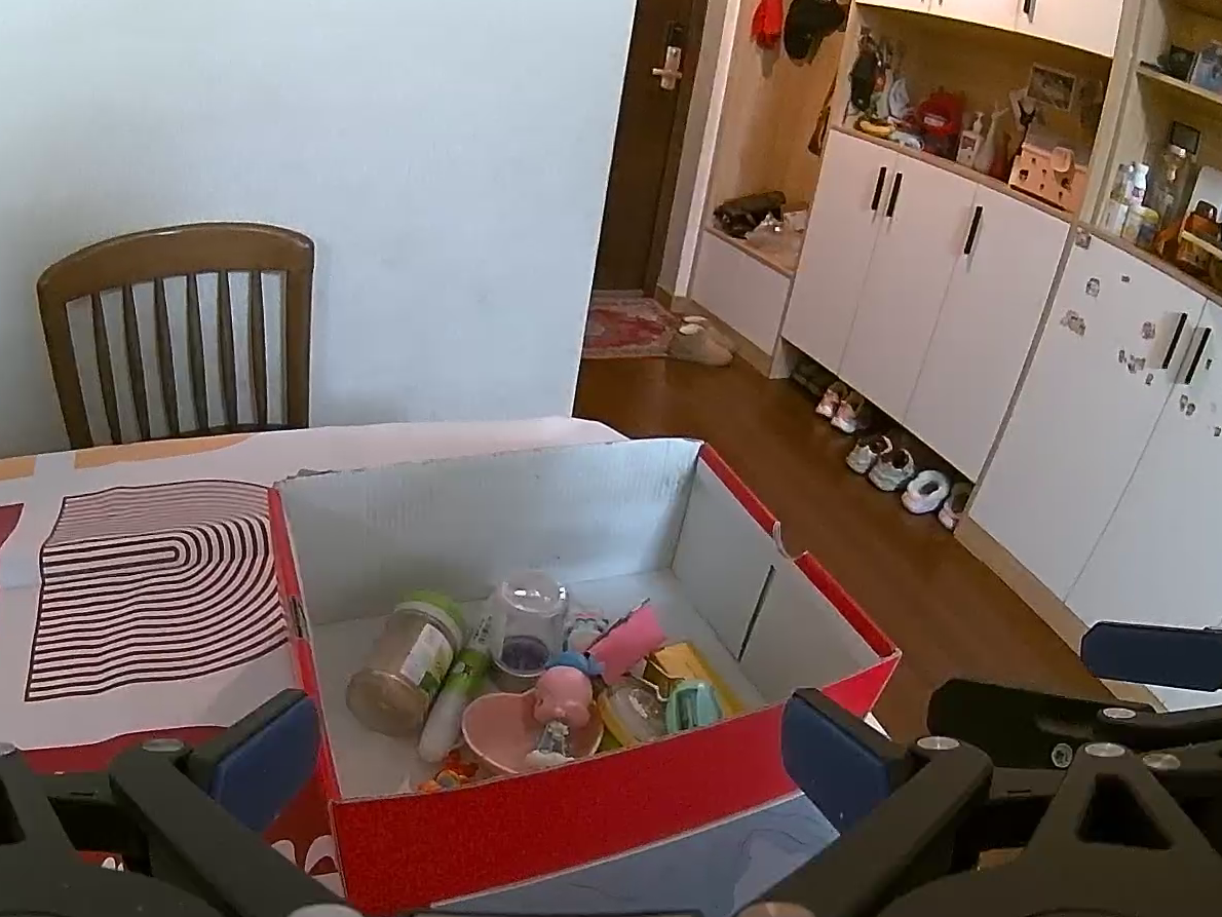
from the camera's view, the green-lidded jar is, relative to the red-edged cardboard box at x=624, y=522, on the left.
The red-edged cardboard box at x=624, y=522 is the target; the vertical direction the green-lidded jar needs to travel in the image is up.
